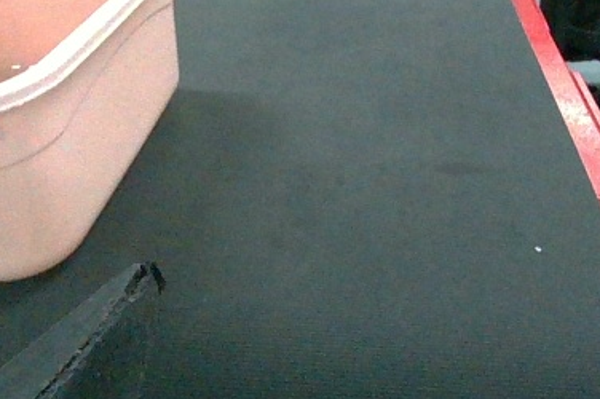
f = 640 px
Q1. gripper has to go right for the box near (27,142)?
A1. No

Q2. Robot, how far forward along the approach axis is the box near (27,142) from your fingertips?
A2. Around 21.4 cm

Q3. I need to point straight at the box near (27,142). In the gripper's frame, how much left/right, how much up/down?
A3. Left 18.6 cm, down 10.2 cm

